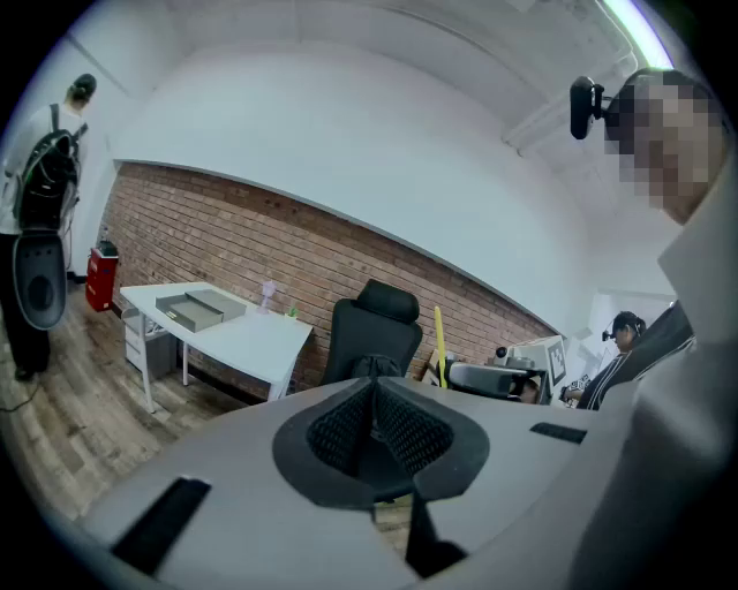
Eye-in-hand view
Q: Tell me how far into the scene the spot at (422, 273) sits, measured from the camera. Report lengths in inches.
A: 43.7 inches.
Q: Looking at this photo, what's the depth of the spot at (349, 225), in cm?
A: 101.2 centimetres.
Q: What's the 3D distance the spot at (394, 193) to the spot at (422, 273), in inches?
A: 20.8 inches.
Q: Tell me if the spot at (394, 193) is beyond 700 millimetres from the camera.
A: Yes.
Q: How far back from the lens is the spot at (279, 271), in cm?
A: 97.3 centimetres.
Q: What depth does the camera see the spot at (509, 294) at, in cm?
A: 109.6 centimetres.
